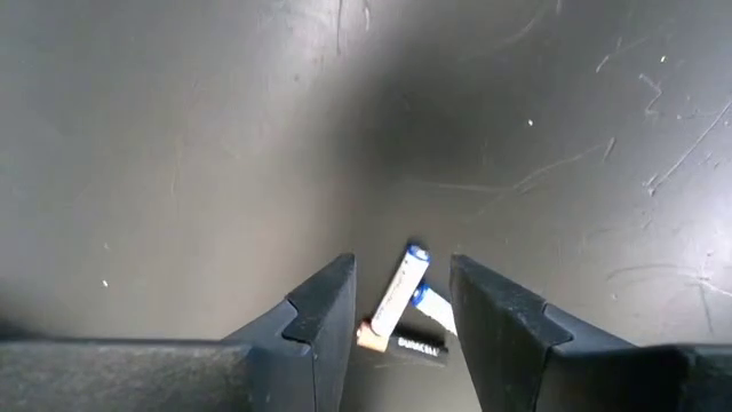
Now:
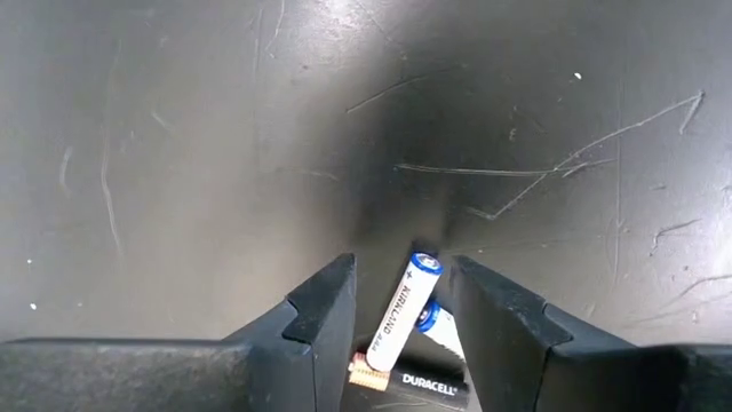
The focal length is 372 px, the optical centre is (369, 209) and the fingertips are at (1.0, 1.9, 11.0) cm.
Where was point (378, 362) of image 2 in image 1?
[380, 328]
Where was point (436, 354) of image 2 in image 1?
[424, 323]
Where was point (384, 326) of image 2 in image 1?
[386, 301]
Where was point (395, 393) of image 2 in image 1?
[392, 353]
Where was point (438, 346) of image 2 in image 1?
[426, 317]
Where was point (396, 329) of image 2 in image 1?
[395, 303]
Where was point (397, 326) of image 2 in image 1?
[395, 301]
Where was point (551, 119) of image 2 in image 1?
[510, 151]
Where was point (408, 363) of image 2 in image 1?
[403, 330]
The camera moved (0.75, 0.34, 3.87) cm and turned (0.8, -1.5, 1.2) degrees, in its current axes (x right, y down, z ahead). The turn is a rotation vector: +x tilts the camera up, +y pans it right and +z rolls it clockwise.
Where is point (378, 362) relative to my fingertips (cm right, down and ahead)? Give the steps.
Match in image 1: (380, 328)
Lens distortion: small
Without the rotation = (380, 328) rotated by (-0.8, 1.5, -1.2) degrees = (392, 334)
Shift in y = 334 − 362 = -28 px
Pixels from centre = 334 − 209 = 125 px
Depth = (focal length × move down − pixels from centre × move ahead) ÷ shift = (372 × 0.34 − 125 × 3.87) ÷ (-28) = (126.48 − 483.75) ÷ (-28) = -357.27 ÷ (-28) = 12.8 cm
Right of the camera = (x − centre x) × depth ÷ focal length = (378 − 369) × 12.8 ÷ 372 = 0.3 cm
Down from the camera = (y − centre y) × depth ÷ focal length = (362 − 209) × 12.8 ÷ 372 = 5.3 cm
Offset = (right, down, depth) − fingertips = (0.3, 5.3, 12.8) − (1.0, 1.9, 11.0) = (-0.7, 3.4, 1.8) cm
Would the fingertips close on that exact spot? no
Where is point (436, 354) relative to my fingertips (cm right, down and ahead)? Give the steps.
Match in image 1: (424, 323)
Lens distortion: small
Without the rotation = (424, 323) rotated by (-0.8, 1.5, -1.2) degrees = (437, 328)
Shift in y = 328 − 354 = -26 px
Pixels from centre = 328 − 209 = 119 px
Depth = (focal length × move down − pixels from centre × move ahead) ÷ shift = (372 × 0.34 − 119 × 3.87) ÷ (-26) = (126.48 − 460.53) ÷ (-26) = -334.05 ÷ (-26) = 12.8 cm
Right of the camera = (x − centre x) × depth ÷ focal length = (436 − 369) × 12.8 ÷ 372 = 2.3 cm
Down from the camera = (y − centre y) × depth ÷ focal length = (354 − 209) × 12.8 ÷ 372 = 5.0 cm
Offset = (right, down, depth) − fingertips = (2.3, 5.0, 12.8) − (1.0, 1.9, 11.0) = (1.3, 3.1, 1.8) cm
Would the fingertips close on that exact spot? no
